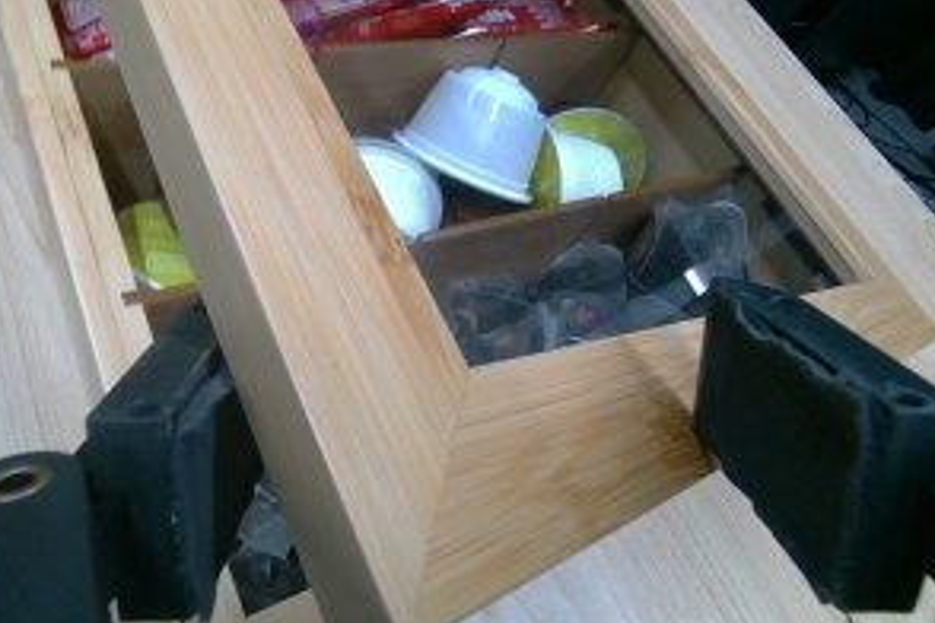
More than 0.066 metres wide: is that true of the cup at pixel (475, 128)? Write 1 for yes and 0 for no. 0
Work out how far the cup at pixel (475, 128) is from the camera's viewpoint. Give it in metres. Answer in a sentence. The cup at pixel (475, 128) lies at roughly 0.218 metres from the camera.
